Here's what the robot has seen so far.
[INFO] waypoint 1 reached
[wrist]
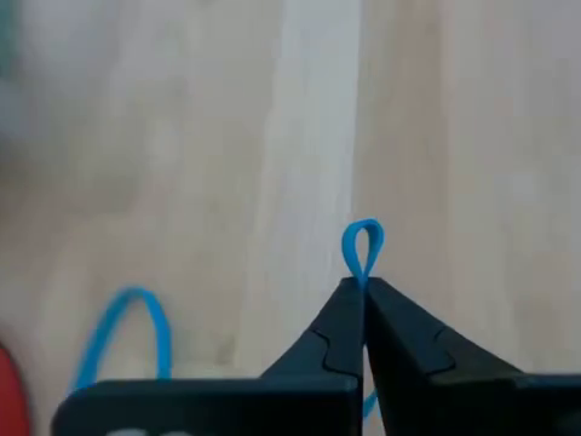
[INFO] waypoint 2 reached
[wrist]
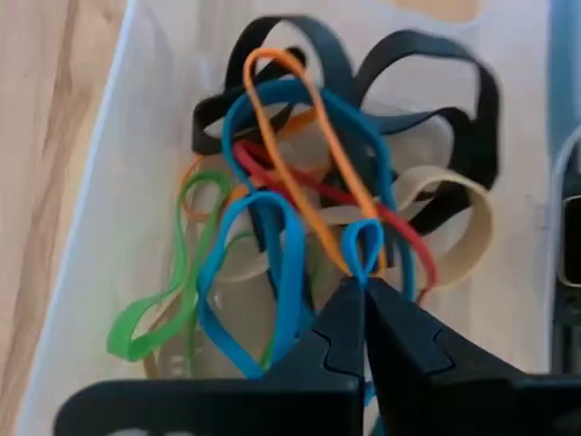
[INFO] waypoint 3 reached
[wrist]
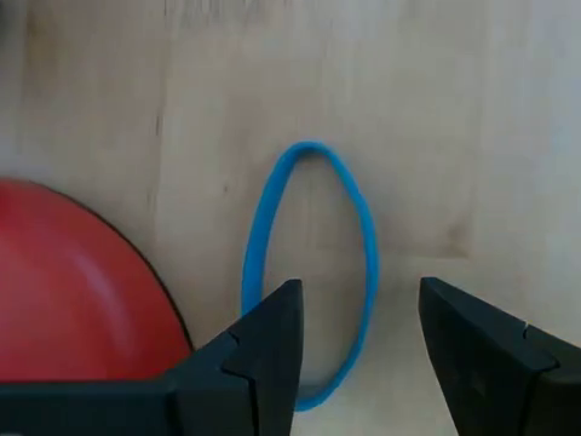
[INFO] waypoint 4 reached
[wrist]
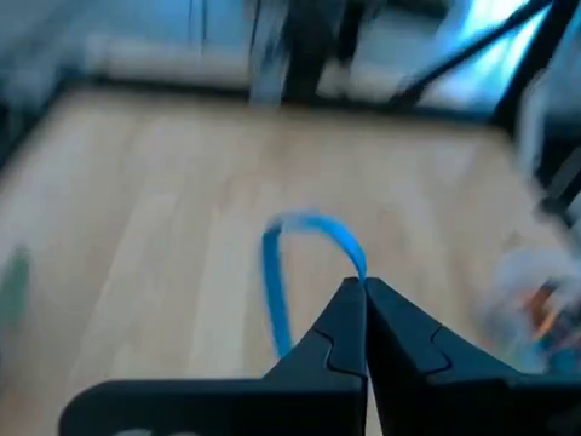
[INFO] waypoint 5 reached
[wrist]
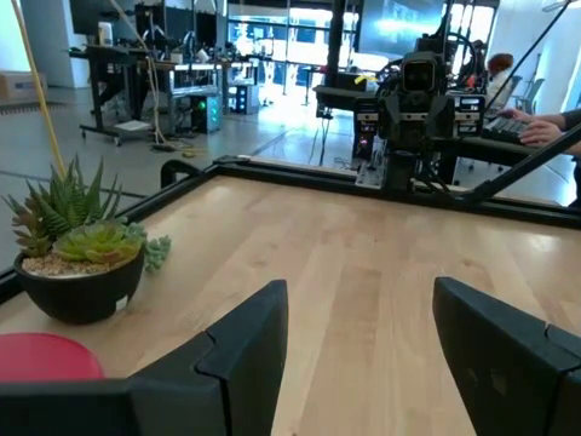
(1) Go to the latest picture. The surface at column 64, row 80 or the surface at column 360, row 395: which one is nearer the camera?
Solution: The surface at column 360, row 395
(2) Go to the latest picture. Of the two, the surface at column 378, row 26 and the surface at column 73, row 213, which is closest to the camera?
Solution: The surface at column 73, row 213
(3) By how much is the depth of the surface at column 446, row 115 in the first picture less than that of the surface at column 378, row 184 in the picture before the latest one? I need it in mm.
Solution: 314 mm
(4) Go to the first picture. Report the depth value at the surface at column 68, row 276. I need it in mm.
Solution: About 185 mm
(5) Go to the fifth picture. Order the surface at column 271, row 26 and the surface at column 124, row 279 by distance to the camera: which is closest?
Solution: The surface at column 124, row 279
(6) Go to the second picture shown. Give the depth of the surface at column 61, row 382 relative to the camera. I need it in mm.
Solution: About 145 mm
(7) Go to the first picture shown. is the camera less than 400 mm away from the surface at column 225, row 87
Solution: Yep
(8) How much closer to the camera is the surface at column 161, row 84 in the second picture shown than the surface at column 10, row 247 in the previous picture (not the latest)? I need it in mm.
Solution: 232 mm
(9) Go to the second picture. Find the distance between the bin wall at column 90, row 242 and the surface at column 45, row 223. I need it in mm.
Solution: About 17 mm
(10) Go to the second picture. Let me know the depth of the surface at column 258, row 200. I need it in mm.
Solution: About 123 mm
